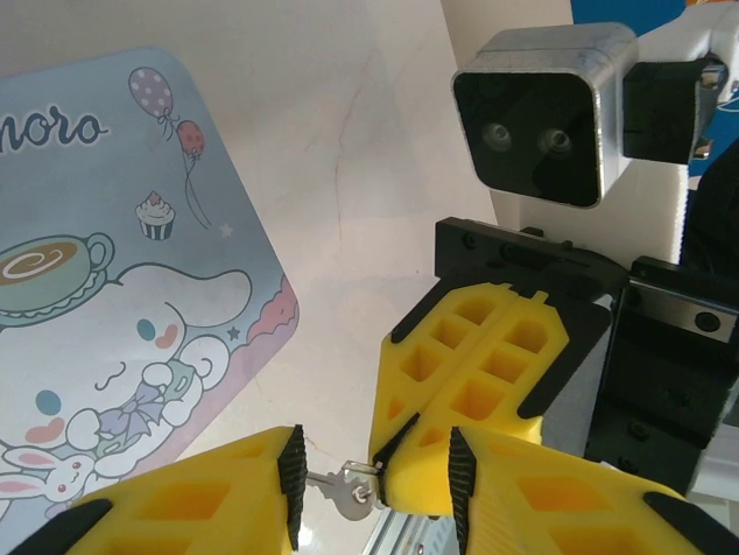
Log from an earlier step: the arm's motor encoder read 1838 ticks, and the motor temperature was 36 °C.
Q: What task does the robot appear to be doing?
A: Passing a key between grippers
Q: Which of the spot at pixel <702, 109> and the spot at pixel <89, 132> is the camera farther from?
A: the spot at pixel <89, 132>
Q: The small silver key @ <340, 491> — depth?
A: around 11.9 cm
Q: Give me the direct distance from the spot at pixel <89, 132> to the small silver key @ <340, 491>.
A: around 13.1 cm
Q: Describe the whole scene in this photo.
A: Two yellow and black gripper fingers reach in from the bottom edge, near a small silver key by another yellow gripper. A pastel mat with a white long-eared cartoon character, a cup and balloons lies on a pale surface to the left. A silver camera with a black face and two lenses is mounted at the upper right.
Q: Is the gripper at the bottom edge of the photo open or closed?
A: Open
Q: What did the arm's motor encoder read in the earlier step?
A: The motor encoder read 1838 ticks.
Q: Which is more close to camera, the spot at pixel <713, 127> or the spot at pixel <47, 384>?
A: the spot at pixel <47, 384>
